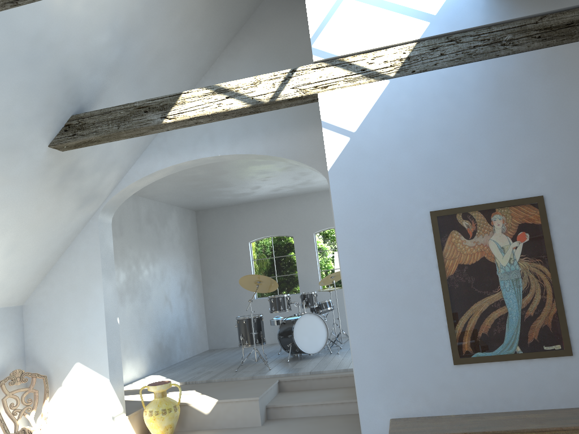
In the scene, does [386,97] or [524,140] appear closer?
[524,140]

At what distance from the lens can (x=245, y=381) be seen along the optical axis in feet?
22.0

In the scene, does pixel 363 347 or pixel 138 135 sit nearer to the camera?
pixel 363 347

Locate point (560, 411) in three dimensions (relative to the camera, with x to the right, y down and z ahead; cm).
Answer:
(170, 122, 314)

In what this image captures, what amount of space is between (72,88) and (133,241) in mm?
4405

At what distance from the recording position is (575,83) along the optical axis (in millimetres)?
3369

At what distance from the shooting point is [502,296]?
334 centimetres

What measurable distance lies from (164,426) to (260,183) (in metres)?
4.42

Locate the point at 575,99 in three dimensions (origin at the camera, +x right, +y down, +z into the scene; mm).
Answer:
(1918, -786, 3359)

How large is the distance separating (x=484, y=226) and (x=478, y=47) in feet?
4.19

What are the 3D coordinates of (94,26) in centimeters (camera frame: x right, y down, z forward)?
(-148, -145, 380)

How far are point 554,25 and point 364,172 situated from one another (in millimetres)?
1632

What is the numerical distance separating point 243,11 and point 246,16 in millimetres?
97

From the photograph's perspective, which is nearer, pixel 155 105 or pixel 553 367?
pixel 553 367

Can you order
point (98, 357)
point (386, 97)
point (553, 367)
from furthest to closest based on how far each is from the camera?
point (98, 357) > point (386, 97) > point (553, 367)

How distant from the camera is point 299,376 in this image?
660cm

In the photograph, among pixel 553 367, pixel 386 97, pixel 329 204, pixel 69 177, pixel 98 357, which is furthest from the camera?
pixel 329 204

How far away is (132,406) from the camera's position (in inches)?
236

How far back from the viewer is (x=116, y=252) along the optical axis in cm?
761

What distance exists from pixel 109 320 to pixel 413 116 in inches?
152

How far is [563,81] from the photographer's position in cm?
339

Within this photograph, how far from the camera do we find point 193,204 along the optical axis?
1000 centimetres

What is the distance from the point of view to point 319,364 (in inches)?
280
